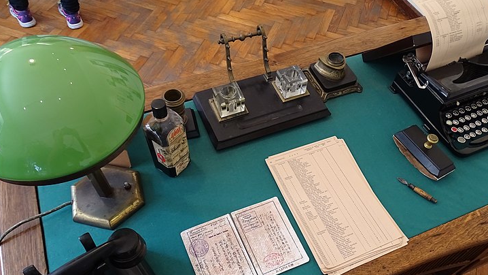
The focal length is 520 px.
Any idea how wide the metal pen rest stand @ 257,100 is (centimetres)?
30.8 centimetres, roughly.
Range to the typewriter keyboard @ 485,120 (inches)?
Around 55.0 inches.
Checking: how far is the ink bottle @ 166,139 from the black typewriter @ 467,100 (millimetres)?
approx 820 millimetres
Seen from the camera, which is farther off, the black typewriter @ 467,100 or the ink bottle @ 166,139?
The farther one is the black typewriter.
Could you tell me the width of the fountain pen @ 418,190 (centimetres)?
1.4 centimetres
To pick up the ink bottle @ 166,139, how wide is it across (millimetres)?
It measures about 88 millimetres.
